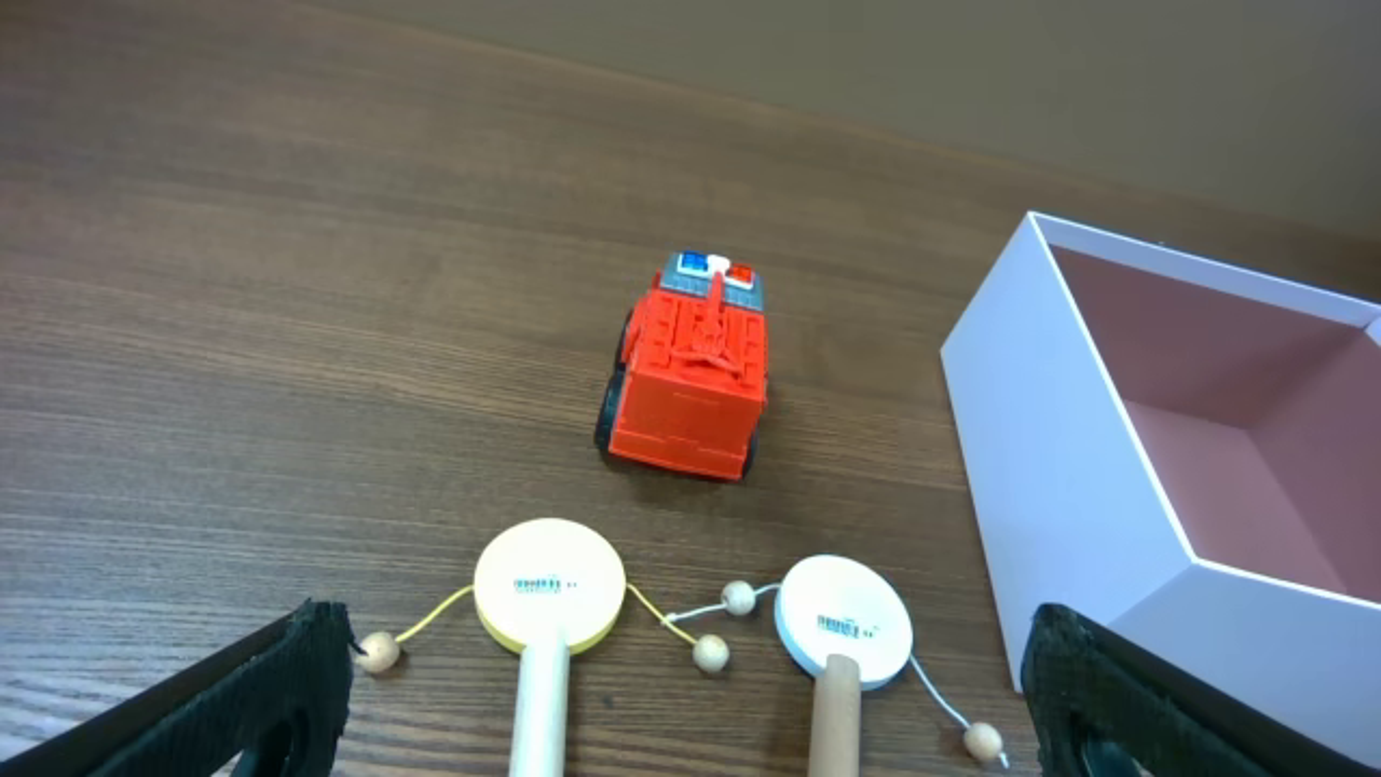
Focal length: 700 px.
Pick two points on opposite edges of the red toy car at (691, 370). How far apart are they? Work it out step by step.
True span ~ 8.3 cm
Opposite edges: (668, 468), (718, 258)
Span in pixels = sqrt((718 - 668)**2 + (468 - 258)**2) = 216 px
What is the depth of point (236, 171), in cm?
36.4
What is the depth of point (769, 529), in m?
0.280
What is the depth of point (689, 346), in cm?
24.1
